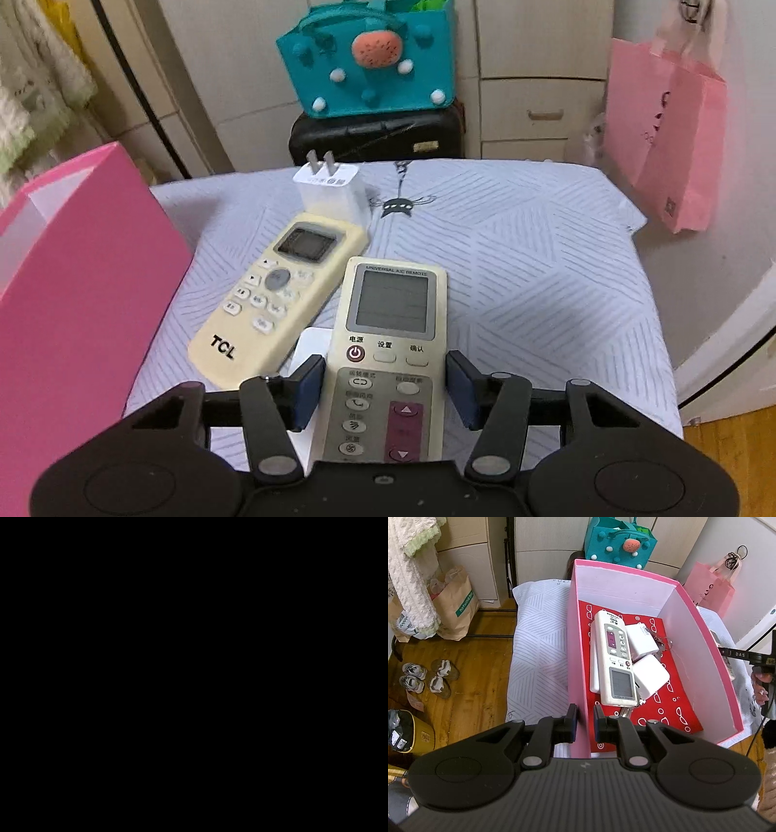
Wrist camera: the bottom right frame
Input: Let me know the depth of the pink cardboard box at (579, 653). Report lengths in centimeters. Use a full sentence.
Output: The pink cardboard box at (579, 653) sits 16.2 cm from the camera.
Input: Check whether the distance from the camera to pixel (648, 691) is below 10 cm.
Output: no
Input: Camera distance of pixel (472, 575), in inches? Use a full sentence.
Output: Pixel (472, 575) has a depth from the camera of 34.3 in.
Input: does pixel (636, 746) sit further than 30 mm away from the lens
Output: yes
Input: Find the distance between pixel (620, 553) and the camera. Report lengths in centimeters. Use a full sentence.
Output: The depth of pixel (620, 553) is 67.8 cm.
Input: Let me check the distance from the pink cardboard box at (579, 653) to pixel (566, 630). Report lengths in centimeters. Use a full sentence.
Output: distance from the pink cardboard box at (579, 653) to pixel (566, 630) is roughly 15.6 cm
